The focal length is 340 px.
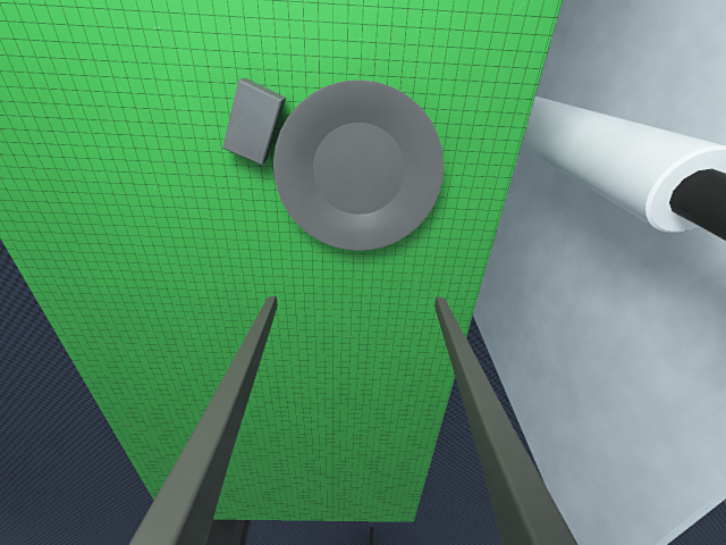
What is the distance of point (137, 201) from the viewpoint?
36.5 cm

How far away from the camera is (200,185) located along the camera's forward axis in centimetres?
35.6

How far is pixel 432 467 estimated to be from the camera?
2120 mm

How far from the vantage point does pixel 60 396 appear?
68.16 inches

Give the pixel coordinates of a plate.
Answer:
(359, 165)

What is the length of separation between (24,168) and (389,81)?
1.220ft

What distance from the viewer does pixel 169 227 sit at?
15.03 inches

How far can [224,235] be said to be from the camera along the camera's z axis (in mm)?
387

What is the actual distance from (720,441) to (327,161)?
640 mm

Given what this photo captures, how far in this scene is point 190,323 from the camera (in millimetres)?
457

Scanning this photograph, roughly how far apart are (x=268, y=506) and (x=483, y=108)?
2.757 feet

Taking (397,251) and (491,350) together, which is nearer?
(397,251)

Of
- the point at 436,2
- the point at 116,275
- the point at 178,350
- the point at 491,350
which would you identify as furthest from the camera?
the point at 491,350

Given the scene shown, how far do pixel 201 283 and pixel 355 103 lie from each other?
0.278m

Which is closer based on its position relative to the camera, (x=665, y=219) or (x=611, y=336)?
(x=665, y=219)

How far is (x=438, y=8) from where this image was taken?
10.96 inches

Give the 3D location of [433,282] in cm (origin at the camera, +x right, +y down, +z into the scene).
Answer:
(8.7, 1.2, 42.4)

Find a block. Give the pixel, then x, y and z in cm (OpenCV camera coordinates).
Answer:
[253,120], at (-9.6, -13.3, 30.2)

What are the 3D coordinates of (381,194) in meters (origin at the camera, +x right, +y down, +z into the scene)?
(0.020, -0.081, 0.359)
